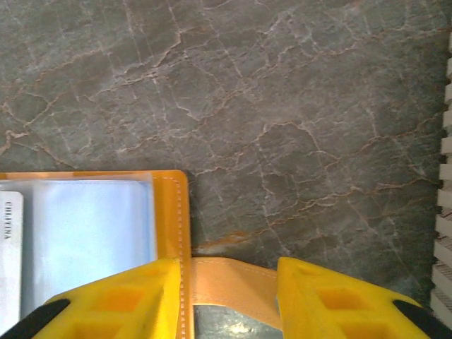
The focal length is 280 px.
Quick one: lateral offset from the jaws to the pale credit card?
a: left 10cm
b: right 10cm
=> a
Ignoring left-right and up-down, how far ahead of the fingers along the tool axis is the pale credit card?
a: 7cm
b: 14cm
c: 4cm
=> c
